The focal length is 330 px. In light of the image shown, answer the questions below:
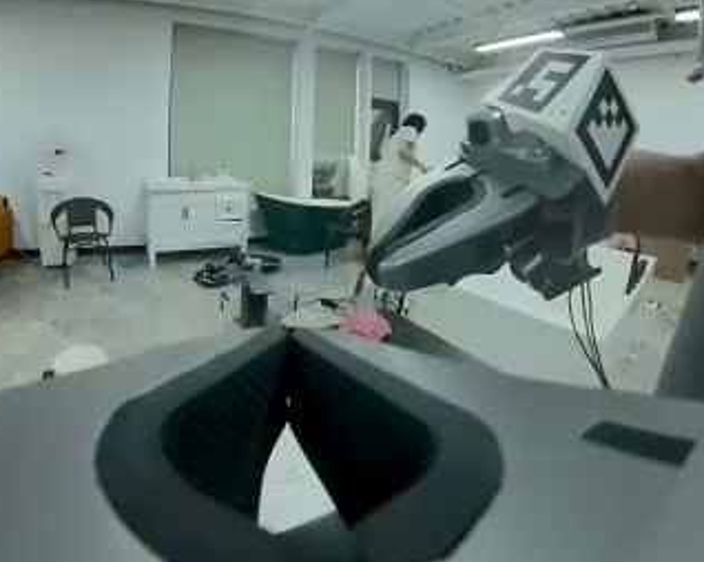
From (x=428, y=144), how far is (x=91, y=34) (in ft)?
15.55

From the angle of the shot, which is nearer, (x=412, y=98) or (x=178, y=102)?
(x=178, y=102)

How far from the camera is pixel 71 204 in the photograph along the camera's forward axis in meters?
2.19

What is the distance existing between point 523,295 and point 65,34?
162.36 inches

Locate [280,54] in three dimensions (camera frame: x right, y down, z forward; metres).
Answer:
(-0.789, -2.651, 3.244)

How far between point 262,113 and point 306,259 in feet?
5.85

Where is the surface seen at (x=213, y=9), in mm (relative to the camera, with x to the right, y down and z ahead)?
(-1417, -2831, 2531)

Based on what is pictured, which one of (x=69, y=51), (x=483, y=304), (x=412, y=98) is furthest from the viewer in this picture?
(x=412, y=98)

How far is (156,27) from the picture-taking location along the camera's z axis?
2.28 metres

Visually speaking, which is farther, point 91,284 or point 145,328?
point 91,284

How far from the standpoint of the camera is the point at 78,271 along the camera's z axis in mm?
2424

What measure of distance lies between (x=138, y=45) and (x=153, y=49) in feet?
0.55

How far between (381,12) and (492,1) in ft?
4.20

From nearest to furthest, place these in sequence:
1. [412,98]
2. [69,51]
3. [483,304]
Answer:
1. [483,304]
2. [69,51]
3. [412,98]

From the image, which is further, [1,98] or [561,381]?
[1,98]

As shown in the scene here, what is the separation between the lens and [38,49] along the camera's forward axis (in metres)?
1.71

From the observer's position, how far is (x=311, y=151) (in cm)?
385.2

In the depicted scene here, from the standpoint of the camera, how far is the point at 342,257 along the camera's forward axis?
3.65m

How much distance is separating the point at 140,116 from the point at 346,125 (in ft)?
8.75

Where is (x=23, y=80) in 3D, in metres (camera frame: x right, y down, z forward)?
(-3.019, -1.622, 1.750)

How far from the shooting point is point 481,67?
4.58m

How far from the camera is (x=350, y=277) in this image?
3.18m

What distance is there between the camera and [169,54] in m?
2.48
